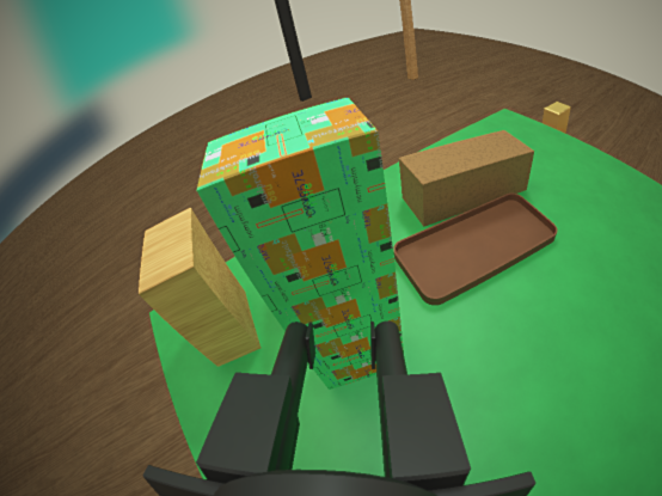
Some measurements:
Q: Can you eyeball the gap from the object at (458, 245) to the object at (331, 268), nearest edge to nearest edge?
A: 5.0cm.
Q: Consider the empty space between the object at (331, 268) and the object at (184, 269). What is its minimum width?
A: 6.8cm.
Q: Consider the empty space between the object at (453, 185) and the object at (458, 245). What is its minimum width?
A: 0.6cm.
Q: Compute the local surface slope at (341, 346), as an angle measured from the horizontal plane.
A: 90 degrees.
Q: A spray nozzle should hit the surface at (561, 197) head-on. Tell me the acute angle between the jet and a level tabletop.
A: 90 degrees.
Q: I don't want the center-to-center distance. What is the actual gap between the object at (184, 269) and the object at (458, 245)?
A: 18.9cm.
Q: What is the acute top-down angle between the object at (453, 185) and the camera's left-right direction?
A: 15 degrees.
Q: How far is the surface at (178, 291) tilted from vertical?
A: 0 degrees.
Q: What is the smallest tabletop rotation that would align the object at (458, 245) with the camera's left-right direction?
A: 19 degrees.
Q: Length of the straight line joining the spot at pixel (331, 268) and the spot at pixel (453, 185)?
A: 27.5cm.
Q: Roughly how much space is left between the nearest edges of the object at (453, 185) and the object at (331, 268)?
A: 15.7cm.
